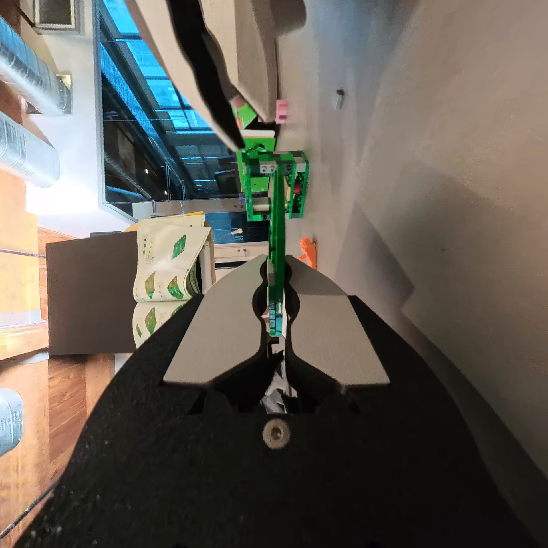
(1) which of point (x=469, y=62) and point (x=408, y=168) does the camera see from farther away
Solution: Point (x=408, y=168)
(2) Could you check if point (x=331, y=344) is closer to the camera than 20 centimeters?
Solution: Yes
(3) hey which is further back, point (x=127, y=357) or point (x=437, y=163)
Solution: Point (x=127, y=357)
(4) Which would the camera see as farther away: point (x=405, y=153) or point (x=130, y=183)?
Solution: Point (x=130, y=183)
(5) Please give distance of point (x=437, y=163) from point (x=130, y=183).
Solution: 504.1 centimeters
